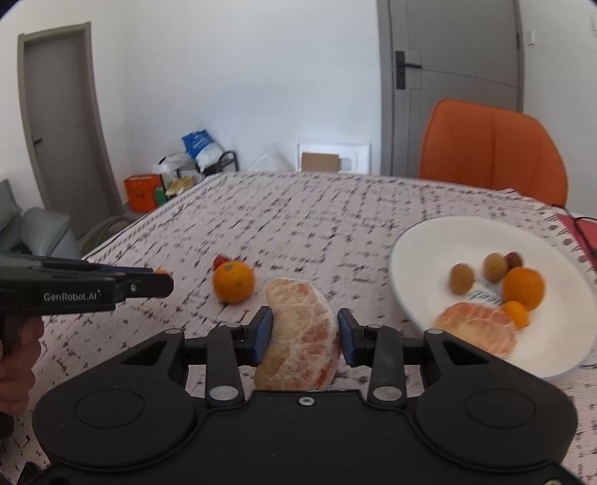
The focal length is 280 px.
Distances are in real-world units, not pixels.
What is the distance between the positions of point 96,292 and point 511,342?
10.68 inches

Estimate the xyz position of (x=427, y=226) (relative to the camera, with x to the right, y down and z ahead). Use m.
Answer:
(0.121, -0.020, 0.261)

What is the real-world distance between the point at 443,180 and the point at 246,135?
152.5cm

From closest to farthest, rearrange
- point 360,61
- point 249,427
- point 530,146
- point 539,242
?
point 249,427 → point 539,242 → point 530,146 → point 360,61

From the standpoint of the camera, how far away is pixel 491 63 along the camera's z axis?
1.062m

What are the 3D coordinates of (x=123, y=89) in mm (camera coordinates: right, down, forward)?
(-1648, -1409, 1801)

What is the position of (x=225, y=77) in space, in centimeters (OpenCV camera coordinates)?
(-55.8, -115.5, 159.9)

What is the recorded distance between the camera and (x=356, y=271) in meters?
0.267

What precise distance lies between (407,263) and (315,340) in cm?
14.1

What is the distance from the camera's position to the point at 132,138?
80.89 inches

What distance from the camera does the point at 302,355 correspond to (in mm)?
110

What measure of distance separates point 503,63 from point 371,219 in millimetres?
1609

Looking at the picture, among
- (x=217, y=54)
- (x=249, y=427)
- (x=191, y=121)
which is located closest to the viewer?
(x=249, y=427)

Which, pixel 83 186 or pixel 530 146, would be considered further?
pixel 83 186

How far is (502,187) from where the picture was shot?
0.630 m

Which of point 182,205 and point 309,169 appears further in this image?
point 309,169

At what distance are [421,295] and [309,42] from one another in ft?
5.564

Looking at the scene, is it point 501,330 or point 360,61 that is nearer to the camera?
point 501,330

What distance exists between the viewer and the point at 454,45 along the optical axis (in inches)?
42.96

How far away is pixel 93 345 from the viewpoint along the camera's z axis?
19.1 centimetres

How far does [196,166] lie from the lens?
1.866 metres

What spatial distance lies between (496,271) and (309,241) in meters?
0.201

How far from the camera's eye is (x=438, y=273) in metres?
0.241
